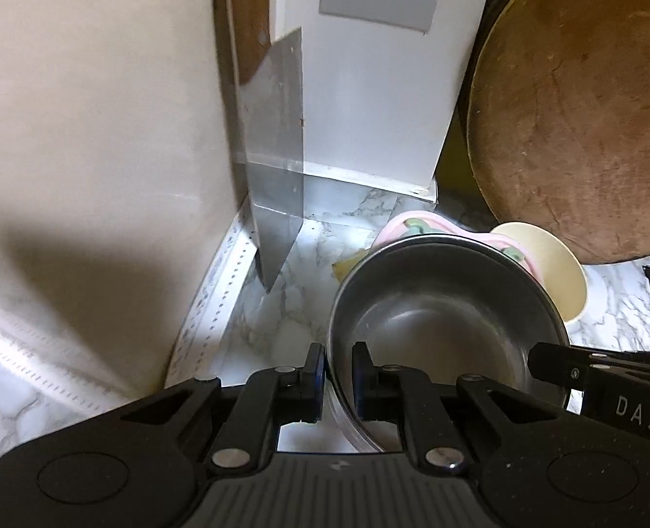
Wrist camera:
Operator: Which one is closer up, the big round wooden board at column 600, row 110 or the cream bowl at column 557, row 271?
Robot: the big round wooden board
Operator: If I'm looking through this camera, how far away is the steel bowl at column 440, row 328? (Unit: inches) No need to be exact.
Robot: 7 inches
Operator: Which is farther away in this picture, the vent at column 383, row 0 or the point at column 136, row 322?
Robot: the vent at column 383, row 0
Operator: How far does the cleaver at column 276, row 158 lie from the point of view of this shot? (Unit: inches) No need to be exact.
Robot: 10 inches
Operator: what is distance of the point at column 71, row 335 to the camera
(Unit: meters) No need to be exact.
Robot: 0.11 meters
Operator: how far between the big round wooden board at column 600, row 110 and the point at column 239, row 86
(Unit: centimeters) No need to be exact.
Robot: 27 centimeters
